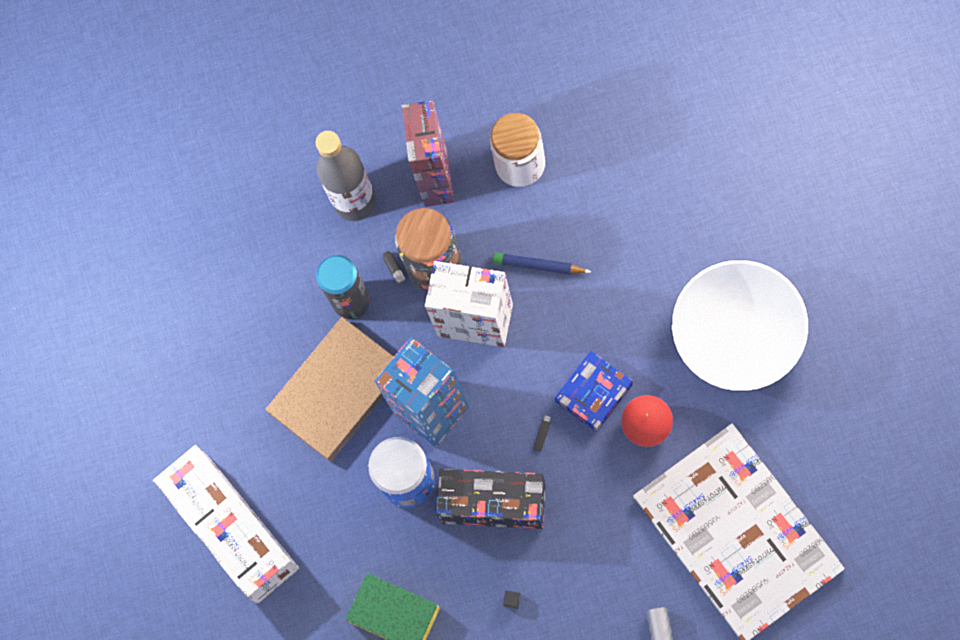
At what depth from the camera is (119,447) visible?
2544mm

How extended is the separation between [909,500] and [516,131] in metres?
0.702

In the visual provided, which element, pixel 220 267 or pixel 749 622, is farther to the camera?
pixel 220 267

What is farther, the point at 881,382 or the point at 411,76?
the point at 411,76

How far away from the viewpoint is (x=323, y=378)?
8.257 ft

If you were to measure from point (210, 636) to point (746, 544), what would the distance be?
70.8 cm

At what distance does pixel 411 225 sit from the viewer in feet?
8.002

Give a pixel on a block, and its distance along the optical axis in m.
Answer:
(511,599), 2.426 m

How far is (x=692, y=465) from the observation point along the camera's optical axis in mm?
2456

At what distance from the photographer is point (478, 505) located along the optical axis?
7.898 ft

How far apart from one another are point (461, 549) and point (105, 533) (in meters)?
0.478

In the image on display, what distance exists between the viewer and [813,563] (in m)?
2.410

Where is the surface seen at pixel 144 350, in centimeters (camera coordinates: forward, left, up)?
(257.7, 45.9, -4.2)

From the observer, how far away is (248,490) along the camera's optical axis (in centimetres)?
251.3

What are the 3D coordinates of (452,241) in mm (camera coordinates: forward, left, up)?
(2448, 36, 102)

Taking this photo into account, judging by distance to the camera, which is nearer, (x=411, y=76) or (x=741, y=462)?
(x=741, y=462)

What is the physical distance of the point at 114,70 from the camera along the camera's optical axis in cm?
269.1

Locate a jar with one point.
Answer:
[517, 149]

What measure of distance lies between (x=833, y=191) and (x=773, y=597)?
1.833ft
